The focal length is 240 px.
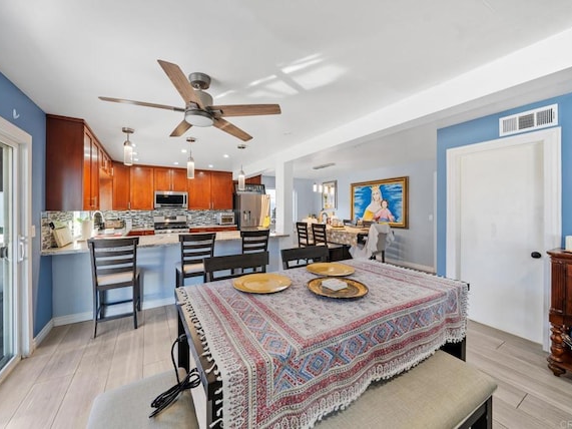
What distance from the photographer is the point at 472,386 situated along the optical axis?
1.14 m

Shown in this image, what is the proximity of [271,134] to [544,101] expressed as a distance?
2.67m

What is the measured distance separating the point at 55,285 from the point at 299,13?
3.38 meters

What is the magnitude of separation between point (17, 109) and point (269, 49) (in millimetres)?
2159

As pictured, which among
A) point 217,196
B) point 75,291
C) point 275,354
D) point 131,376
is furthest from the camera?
point 217,196

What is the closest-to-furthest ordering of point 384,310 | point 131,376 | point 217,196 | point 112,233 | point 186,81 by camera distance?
1. point 384,310
2. point 186,81
3. point 131,376
4. point 112,233
5. point 217,196

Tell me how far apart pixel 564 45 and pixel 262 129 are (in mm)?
2467

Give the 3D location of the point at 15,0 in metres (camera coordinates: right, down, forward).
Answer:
(-1.31, -1.03, 1.11)

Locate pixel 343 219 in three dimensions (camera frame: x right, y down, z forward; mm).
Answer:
(1642, 132, 7244)

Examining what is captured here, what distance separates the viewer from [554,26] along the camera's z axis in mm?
1468

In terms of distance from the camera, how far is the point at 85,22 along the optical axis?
1264 millimetres

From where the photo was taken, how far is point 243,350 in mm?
772

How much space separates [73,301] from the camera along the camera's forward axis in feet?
8.54

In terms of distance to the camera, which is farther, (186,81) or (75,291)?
(75,291)

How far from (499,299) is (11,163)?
188 inches

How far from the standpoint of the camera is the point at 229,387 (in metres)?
0.66

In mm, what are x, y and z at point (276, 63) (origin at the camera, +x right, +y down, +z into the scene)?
(-71, -1054, 1699)

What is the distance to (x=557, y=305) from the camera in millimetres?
2001

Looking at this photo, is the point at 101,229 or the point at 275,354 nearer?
the point at 275,354

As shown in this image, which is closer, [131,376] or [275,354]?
[275,354]

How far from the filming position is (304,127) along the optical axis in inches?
118

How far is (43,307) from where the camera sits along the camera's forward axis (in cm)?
230

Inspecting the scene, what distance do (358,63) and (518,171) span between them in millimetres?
2069
